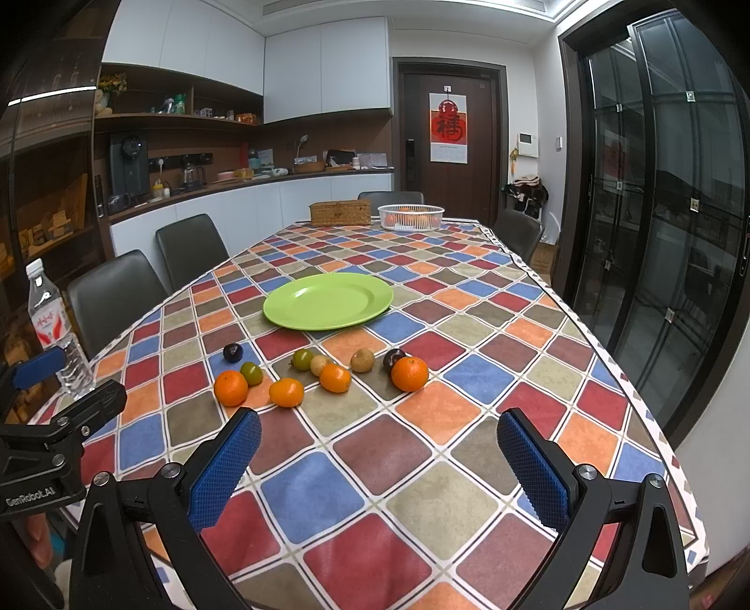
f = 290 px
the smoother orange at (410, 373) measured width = 3.9 cm.
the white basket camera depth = 97.2 cm.
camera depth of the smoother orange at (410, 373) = 29.0 cm.
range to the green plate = 49.1 cm.
